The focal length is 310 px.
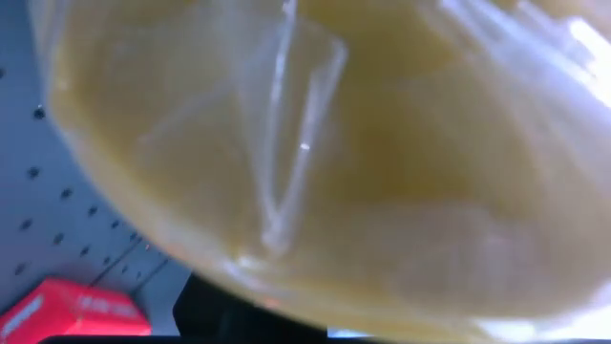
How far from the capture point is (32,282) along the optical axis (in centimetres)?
19.9

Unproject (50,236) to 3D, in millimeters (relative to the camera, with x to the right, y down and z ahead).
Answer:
(-162, 37, 195)

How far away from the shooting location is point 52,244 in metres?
0.199

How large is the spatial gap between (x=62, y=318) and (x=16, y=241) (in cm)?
5.4

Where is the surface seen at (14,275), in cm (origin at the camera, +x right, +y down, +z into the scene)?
(-17.9, 6.0, 19.0)

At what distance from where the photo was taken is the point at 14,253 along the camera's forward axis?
184 millimetres

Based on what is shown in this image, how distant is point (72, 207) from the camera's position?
0.198 m

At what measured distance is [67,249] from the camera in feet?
0.684

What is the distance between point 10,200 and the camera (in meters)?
0.167

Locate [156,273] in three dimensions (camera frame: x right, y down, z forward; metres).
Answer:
(-0.139, 0.089, 0.287)

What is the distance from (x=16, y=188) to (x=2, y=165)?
0.65 inches

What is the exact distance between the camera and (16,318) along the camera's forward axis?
18.5 centimetres

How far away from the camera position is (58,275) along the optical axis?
210 mm

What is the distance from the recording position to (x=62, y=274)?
212mm
